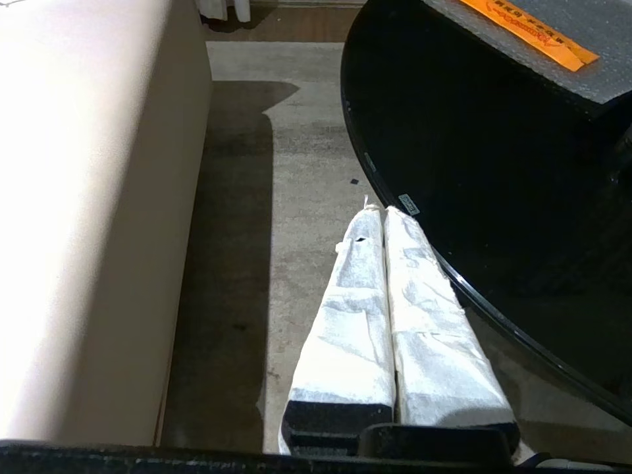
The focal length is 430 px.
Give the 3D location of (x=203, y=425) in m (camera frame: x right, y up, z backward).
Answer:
(-0.182, -0.307, -0.693)

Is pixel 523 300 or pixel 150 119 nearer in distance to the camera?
pixel 523 300

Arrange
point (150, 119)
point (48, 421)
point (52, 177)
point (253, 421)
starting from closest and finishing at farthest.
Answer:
point (48, 421)
point (52, 177)
point (150, 119)
point (253, 421)

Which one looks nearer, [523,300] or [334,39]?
[523,300]

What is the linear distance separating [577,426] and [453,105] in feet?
1.916

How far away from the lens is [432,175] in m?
0.422

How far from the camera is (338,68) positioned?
1.262 meters

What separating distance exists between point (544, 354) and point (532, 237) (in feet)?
0.371

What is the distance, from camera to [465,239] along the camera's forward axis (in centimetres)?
37.5

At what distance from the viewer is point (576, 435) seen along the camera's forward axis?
2.220 feet

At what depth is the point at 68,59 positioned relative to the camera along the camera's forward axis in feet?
1.678

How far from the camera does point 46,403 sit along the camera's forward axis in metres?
0.316

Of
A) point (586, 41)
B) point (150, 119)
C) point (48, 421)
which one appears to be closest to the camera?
point (48, 421)

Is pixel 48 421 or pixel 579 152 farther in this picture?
pixel 579 152

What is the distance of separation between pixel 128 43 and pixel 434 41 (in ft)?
1.281

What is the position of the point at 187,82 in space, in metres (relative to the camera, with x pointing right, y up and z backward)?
(-0.205, 0.248, -0.702)

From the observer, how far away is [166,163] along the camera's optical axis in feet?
1.888

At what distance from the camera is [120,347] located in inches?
16.62

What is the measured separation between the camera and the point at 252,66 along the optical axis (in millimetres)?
1260

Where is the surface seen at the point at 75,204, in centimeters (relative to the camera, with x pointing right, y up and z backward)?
(-21.9, 2.9, -40.1)

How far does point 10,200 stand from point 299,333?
503 mm

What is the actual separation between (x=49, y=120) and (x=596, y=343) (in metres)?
0.553

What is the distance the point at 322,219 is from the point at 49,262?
0.619m
